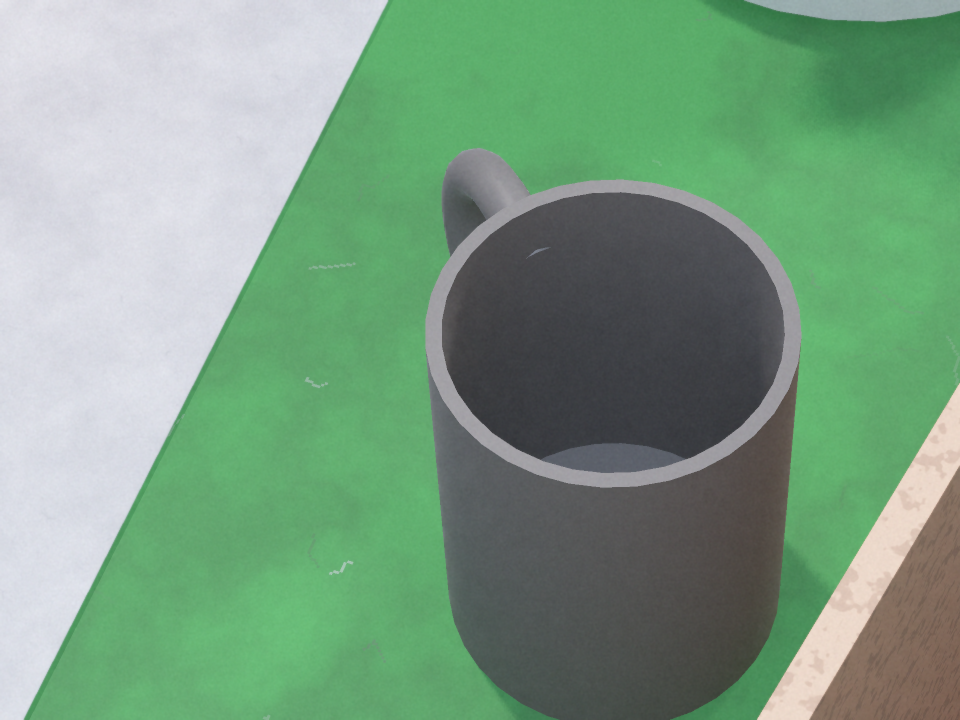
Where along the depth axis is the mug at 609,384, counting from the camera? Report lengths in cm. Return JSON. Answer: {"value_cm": 61.7}
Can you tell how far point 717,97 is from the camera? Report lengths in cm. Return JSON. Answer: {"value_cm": 69.2}
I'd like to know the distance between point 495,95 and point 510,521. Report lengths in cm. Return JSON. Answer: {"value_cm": 17.3}
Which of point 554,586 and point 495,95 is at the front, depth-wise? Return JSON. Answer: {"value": "point 554,586"}
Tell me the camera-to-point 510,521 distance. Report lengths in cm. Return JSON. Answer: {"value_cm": 54.8}
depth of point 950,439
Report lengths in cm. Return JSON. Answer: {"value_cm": 43.6}
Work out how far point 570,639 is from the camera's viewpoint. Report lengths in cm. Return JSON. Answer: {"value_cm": 57.4}
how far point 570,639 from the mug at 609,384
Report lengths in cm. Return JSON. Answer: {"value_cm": 6.5}
